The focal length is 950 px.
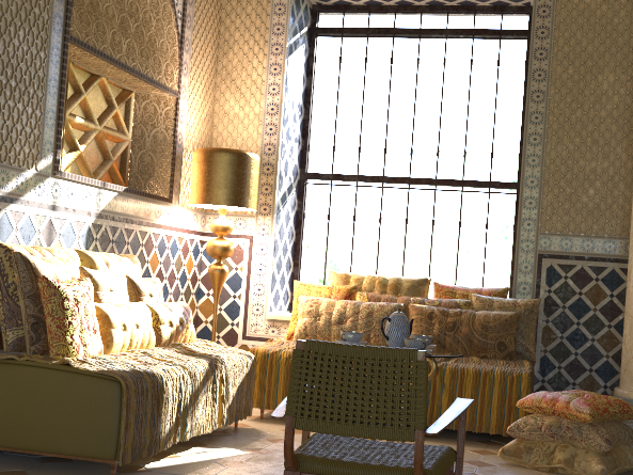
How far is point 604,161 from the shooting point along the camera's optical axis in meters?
10.2

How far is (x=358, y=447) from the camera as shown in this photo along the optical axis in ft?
15.6

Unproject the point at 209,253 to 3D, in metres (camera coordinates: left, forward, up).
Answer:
(1.16, 10.36, -0.18)

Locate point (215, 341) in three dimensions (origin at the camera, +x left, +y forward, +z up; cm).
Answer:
(111, 1039, -114)

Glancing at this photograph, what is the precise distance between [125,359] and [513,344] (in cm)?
426

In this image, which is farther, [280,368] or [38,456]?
[280,368]

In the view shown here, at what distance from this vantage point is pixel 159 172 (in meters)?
10.2

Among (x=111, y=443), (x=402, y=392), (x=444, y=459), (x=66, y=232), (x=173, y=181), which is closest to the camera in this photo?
(x=402, y=392)

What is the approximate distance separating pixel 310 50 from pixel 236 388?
517cm

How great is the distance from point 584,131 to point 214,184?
407 centimetres

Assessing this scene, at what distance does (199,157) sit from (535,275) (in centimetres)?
389

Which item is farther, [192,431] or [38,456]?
[192,431]

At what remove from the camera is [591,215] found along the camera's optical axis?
10.2m

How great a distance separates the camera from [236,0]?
11392 mm

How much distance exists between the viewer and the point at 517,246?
10406mm

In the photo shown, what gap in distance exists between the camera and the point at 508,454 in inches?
318

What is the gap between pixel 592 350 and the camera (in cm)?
1014

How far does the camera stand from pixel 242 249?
36.7ft

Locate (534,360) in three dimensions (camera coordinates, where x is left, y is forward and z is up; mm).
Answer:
(-2275, 9774, -1283)

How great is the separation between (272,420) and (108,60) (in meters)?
3.90

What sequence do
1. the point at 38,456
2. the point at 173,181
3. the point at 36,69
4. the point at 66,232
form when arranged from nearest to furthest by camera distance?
the point at 38,456, the point at 36,69, the point at 66,232, the point at 173,181

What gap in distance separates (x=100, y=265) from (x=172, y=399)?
1.68 meters

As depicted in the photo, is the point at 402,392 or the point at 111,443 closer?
the point at 402,392
